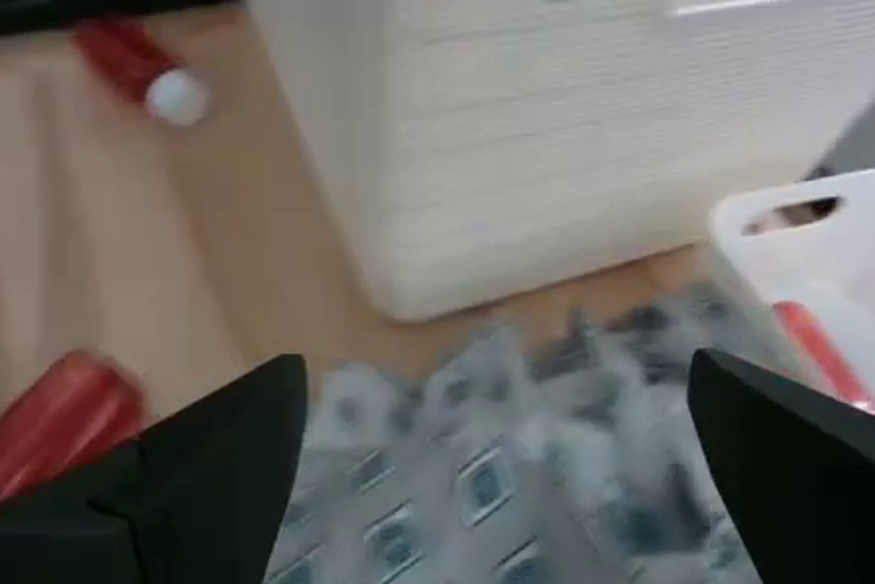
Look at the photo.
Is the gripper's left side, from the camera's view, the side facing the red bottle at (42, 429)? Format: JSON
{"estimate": "yes"}
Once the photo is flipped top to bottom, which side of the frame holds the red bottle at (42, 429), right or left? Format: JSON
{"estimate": "left"}
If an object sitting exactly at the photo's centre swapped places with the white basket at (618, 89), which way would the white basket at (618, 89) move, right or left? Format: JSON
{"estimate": "left"}
